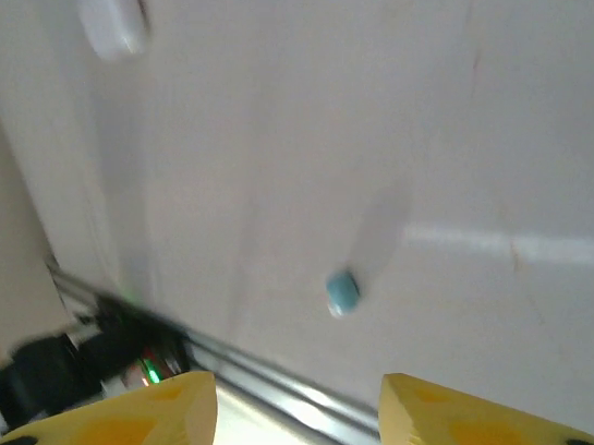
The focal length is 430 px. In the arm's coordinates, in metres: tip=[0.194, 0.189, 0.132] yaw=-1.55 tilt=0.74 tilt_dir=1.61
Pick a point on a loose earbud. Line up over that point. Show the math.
Loose earbud: at (343, 293)
Where the gripper would land: (496, 224)
Gap right in the picture ~ -0.067 m
Gap up in the picture ~ -0.062 m
Picture right, in the arm's axes = (cos(yaw), sin(yaw)) = (cos(-1.55), sin(-1.55)) = (0.021, -1.000)
Picture up, in the arm's axes = (-sin(yaw), cos(yaw)) = (1.000, 0.021)
Move = gap right * picture right + gap up * picture up = -0.067 * (0.021, -1.000) + (-0.062) * (1.000, 0.021) = (-0.063, 0.066) m
Target = tip + move = (0.194, 0.189) + (-0.063, 0.066) = (0.131, 0.255) m
Distance to move = sqrt((-0.063)**2 + 0.066**2) = 0.091 m
Lined up already (within 0.02 m)? 0.091 >= 0.02, so no
